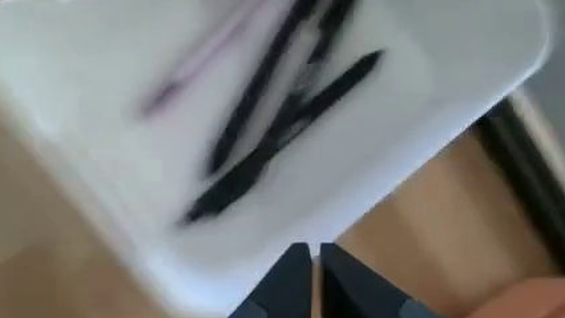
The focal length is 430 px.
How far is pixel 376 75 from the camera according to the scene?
0.829 feet

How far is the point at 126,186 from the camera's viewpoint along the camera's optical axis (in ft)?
0.733

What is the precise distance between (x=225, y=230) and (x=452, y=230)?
134mm

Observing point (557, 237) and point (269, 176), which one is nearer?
point (269, 176)

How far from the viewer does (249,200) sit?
0.770 ft

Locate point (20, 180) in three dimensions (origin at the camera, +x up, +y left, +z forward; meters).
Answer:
(-0.011, 0.133, 0.214)

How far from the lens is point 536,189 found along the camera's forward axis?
26.2 centimetres

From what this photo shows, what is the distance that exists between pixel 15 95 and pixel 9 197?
0.171 feet

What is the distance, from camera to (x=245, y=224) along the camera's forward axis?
0.764 ft

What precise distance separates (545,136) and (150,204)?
237 millimetres

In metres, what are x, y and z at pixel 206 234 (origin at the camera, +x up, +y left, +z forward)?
(-0.041, 0.041, 0.229)

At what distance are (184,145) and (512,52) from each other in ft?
0.664

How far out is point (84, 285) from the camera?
21.5cm

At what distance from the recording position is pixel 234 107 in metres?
0.237

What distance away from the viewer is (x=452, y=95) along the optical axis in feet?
0.850

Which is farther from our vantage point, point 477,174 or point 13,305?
point 477,174

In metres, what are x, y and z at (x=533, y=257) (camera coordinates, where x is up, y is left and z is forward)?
(-0.061, -0.155, 0.262)

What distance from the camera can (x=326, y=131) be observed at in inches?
9.67

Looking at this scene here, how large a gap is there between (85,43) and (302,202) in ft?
0.469

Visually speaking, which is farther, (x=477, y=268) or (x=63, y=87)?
(x=477, y=268)

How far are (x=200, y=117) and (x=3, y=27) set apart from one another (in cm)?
10.9
